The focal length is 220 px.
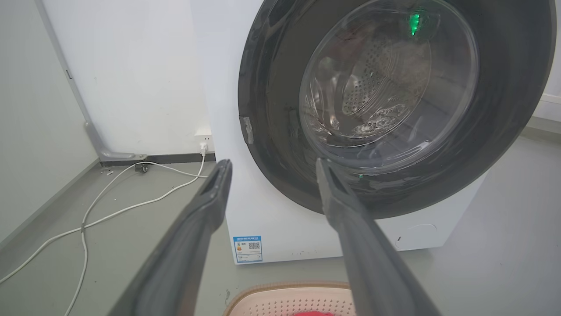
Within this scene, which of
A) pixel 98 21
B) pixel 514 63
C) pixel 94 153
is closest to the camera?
pixel 514 63

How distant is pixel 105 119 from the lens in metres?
0.975

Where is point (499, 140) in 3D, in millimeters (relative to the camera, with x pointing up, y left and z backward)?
(20, -400, -371)

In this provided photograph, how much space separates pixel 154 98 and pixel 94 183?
53.1cm

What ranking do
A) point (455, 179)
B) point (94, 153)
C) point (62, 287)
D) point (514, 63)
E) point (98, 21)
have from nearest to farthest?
point (514, 63), point (455, 179), point (62, 287), point (98, 21), point (94, 153)

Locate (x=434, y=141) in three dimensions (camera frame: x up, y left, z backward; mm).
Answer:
(19, -306, -417)

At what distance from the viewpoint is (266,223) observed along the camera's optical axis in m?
0.511

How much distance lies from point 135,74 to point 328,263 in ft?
3.336

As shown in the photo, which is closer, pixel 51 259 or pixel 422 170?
pixel 422 170

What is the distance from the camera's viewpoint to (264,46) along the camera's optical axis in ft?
0.957

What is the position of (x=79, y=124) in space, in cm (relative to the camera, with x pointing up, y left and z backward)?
(11.9, 89.4, -93.1)

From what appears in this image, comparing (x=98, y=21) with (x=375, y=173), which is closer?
(x=375, y=173)

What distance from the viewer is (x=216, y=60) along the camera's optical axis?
0.313 meters

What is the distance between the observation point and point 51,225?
0.787m

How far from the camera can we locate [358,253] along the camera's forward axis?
6.3 centimetres

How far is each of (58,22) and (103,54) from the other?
17.6 cm

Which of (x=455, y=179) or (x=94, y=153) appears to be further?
(x=94, y=153)

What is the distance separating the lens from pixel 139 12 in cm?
75.4

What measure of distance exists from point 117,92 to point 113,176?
1.425 ft

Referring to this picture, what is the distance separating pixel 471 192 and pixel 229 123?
0.605 meters

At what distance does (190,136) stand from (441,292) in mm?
1102

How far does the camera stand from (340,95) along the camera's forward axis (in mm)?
401

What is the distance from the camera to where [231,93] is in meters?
0.339
